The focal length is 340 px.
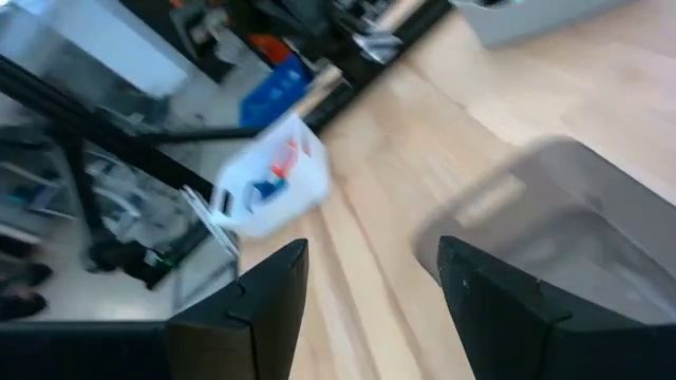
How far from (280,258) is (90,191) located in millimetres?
693

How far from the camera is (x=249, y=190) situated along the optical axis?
600 mm

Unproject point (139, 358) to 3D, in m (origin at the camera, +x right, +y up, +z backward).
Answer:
(-0.021, -0.018, -0.036)

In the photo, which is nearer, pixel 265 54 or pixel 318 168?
pixel 318 168

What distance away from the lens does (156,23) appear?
4.06 m

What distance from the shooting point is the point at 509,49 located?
43.0cm

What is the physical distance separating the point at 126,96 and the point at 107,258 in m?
4.67

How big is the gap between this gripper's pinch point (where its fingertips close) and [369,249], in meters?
0.31

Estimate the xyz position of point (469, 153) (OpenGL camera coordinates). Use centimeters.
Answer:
(14.7, 4.4, -38.7)

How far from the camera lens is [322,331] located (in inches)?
15.40

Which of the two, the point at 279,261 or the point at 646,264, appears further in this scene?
the point at 646,264

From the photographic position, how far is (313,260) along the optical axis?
1.527 feet

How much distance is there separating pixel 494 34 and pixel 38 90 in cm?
62.3

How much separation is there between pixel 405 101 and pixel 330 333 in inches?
13.41

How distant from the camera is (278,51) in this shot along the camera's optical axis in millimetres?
2556

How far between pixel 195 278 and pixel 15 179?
2.06 m

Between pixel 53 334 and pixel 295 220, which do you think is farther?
pixel 295 220

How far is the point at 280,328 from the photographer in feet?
0.24

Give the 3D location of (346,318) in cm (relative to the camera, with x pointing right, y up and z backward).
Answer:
(0.8, -13.9, -37.9)

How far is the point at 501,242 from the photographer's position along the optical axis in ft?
0.98

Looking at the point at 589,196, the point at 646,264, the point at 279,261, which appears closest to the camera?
the point at 279,261

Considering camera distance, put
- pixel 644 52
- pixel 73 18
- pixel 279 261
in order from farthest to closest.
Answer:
1. pixel 73 18
2. pixel 644 52
3. pixel 279 261

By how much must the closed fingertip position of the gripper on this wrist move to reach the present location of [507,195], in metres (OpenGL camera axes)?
(0.122, 0.016, -0.160)

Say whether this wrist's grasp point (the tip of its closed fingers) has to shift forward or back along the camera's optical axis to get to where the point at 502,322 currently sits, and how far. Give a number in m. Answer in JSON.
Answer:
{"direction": "back", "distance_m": 0.038}

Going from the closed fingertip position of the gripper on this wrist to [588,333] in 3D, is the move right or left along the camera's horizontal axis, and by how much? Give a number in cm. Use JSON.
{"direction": "right", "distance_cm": 2.6}

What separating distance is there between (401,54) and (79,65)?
4995 millimetres

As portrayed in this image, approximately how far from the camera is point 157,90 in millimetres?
4537
